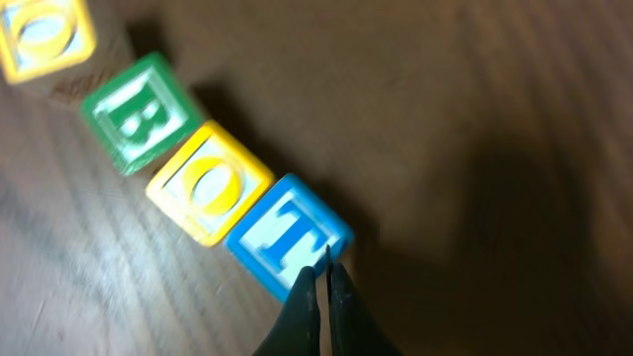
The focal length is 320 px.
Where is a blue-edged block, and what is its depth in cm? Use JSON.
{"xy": [280, 237], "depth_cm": 10.1}
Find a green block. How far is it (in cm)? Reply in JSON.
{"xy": [141, 114], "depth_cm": 10.4}
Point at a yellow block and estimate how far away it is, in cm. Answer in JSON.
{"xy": [46, 30], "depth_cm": 10.6}
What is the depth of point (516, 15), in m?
0.143
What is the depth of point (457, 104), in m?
0.138
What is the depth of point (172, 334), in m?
0.126
